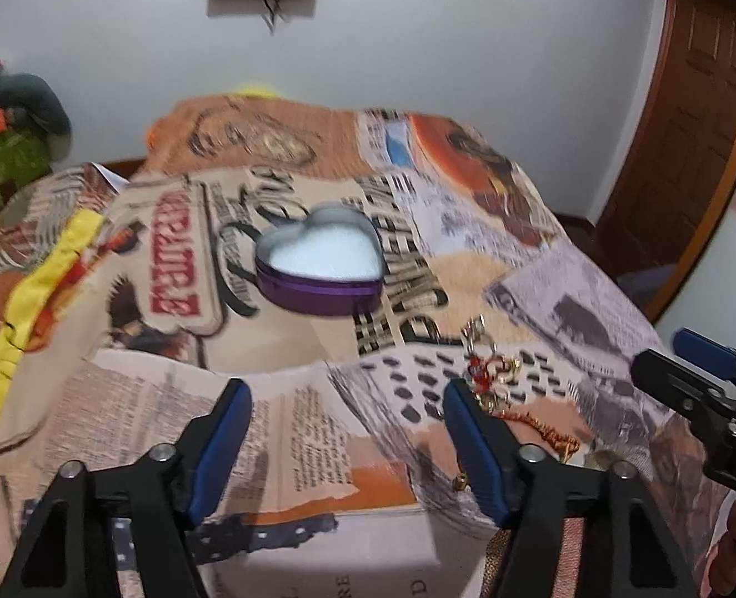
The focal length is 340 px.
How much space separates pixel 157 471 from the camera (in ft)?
0.198

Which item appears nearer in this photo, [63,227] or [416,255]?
[416,255]

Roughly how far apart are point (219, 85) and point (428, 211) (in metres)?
1.214

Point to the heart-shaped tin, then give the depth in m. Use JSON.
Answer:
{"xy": [319, 268], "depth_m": 0.252}

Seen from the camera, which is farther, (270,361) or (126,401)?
(270,361)

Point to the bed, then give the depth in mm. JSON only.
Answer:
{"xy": [596, 294], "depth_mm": 347}

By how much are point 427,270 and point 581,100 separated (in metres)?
1.875

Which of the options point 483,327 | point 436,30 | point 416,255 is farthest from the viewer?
point 436,30

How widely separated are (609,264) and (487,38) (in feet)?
4.732

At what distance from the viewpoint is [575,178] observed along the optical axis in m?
1.728

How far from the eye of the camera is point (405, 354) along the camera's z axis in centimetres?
19.9

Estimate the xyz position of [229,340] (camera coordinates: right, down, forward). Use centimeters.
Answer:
(-9.3, 2.9, 21.7)

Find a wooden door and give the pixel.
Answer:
[691, 123]

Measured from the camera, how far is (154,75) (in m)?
0.951

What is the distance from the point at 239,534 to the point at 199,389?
93 millimetres

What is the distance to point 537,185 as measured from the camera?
5.685 feet

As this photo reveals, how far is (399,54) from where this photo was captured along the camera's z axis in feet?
3.741

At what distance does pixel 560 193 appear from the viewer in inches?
70.86

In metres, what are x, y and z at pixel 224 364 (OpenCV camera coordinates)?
(-0.091, 0.042, 0.202)

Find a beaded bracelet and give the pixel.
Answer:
(541, 425)

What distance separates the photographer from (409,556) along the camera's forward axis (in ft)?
0.338
